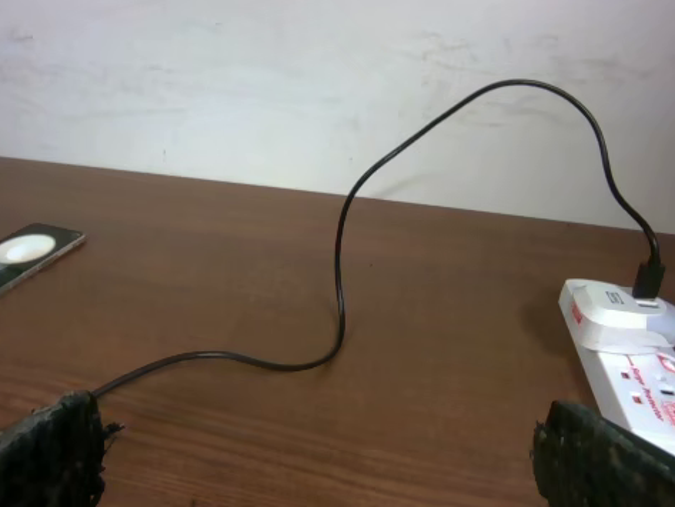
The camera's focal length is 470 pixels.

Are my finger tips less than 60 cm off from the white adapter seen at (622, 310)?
yep
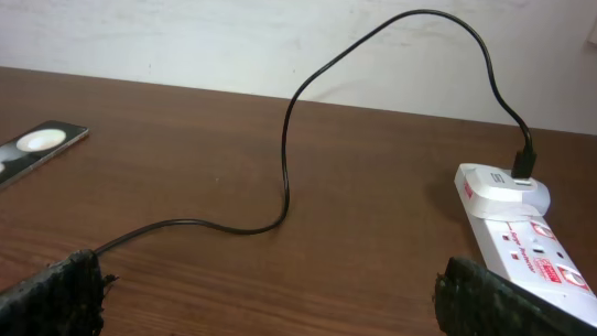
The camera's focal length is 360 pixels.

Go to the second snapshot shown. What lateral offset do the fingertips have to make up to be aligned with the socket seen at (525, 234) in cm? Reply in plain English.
That's 22.5 cm right.
